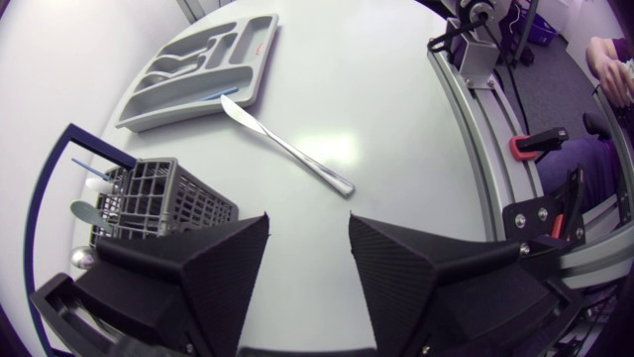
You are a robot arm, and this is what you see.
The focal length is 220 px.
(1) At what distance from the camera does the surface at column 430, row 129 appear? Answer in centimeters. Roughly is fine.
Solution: 26 centimeters
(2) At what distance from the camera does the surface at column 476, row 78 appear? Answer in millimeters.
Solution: 222 millimeters
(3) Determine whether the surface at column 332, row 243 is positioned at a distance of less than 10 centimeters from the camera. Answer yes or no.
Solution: no
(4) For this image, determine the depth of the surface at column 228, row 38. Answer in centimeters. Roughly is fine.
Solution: 42 centimeters
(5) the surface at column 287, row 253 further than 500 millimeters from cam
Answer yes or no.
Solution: no
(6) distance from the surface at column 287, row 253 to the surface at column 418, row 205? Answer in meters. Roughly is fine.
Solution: 0.15 meters
